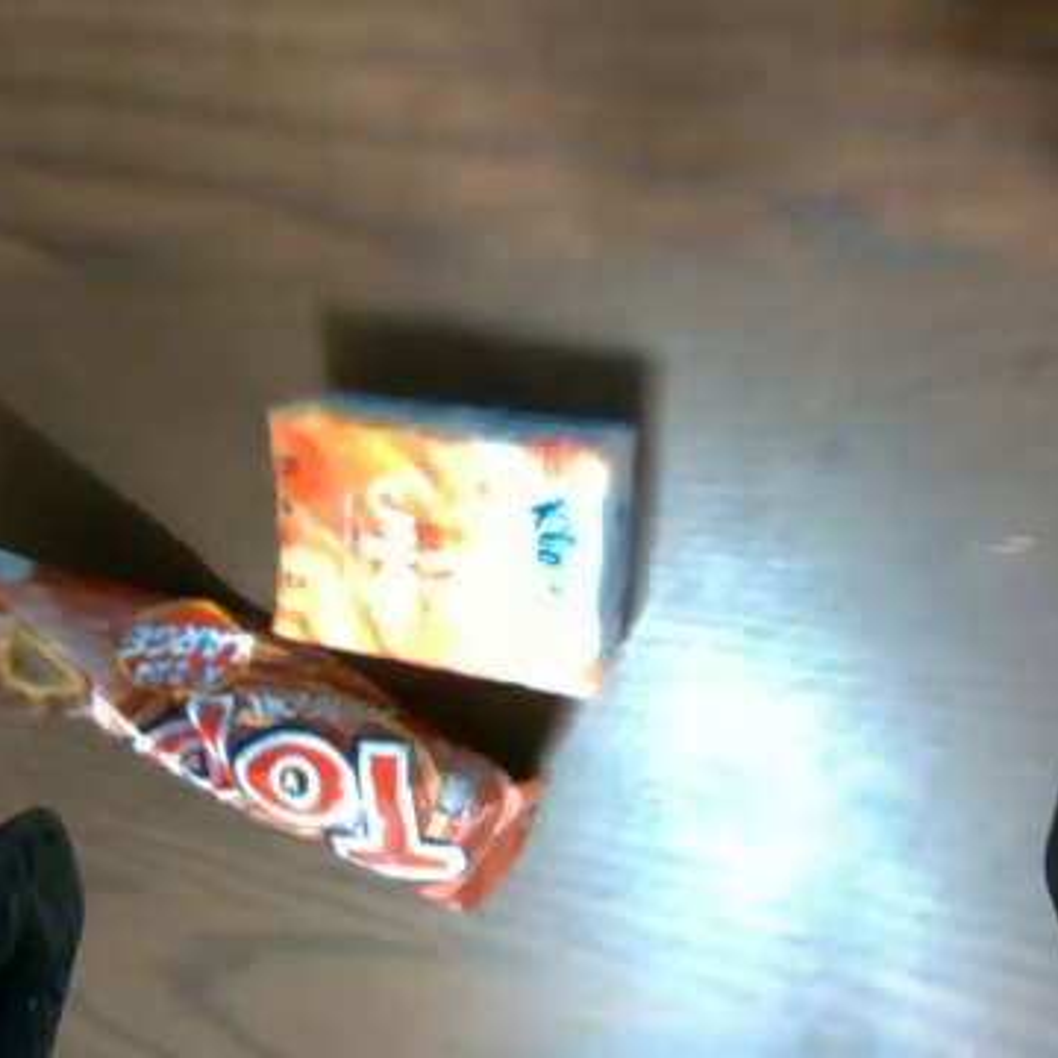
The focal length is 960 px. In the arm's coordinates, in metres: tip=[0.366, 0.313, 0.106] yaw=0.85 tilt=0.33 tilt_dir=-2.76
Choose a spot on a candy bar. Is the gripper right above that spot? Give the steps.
Candy bar: at (204, 718)
Going straight down, the gripper lands at: (710, 547)
Gap right in the image ≈ -0.116 m
Gap up in the image ≈ -0.047 m
Image right, in the arm's axes = (cos(yaw), sin(yaw)) = (cos(0.85), sin(0.85)) = (0.660, 0.751)
Image up, in the arm's axes = (-sin(yaw), cos(yaw)) = (-0.751, 0.660)
Move = gap right · image right + gap up · image up = -0.116 · (0.660, 0.751) + (-0.047) · (-0.751, 0.660) = (-0.041, -0.118) m
Target = tip + move = (0.366, 0.313) + (-0.041, -0.118) = (0.325, 0.195) m
Length of the move = √((-0.041)² + (-0.118)²) = 0.125 m
Lined up (within 0.02 m)? 0.125 ≥ 0.02, so no
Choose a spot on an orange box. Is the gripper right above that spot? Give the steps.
Orange box: at (454, 548)
Going straight down, the gripper lands at: (710, 547)
Gap right in the image ≈ -0.045 m
Gap up in the image ≈ 0.006 m
Image right, in the arm's axes = (cos(yaw), sin(yaw)) = (cos(0.85), sin(0.85)) = (0.660, 0.751)
Image up, in the arm's axes = (-sin(yaw), cos(yaw)) = (-0.751, 0.660)
Move = gap right · image right + gap up · image up = -0.045 · (0.660, 0.751) + 0.006 · (-0.751, 0.660) = (-0.034, -0.030) m
Target = tip + move = (0.366, 0.313) + (-0.034, -0.030) = (0.332, 0.283) m
Length of the move = √((-0.034)² + (-0.030)²) = 0.045 m
Lined up (within 0.02 m)? 0.045 ≥ 0.02, so no
